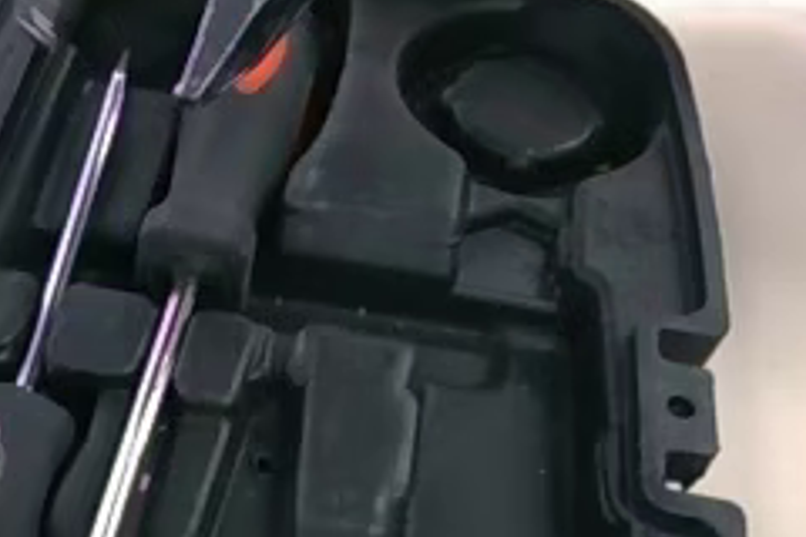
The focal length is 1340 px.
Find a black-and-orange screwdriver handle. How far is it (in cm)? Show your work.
Position in the image: (240, 139)
Opposite edges: (179, 141), (280, 177)
Span in pixels = √((280 - 179)² + (177 - 141)²) = 107 px
Physical span ≈ 2.1 cm
Depth = focal length × physical span / span in pixels = 1340 × 2.1 / 107 = 26.3 cm
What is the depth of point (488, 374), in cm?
25.8
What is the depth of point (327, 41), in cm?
29.6
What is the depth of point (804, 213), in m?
0.306
